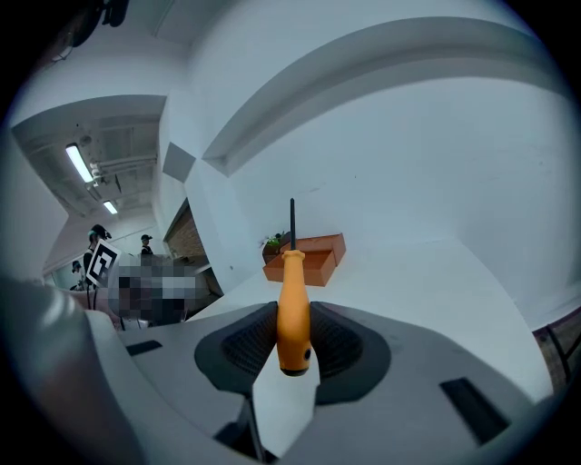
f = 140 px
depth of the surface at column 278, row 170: 698 millimeters.
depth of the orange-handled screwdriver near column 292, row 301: 104 millimeters.
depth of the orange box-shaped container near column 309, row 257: 577 millimeters.
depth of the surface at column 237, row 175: 892 millimeters.
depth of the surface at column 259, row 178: 787 millimeters.
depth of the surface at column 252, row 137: 723 millimeters.
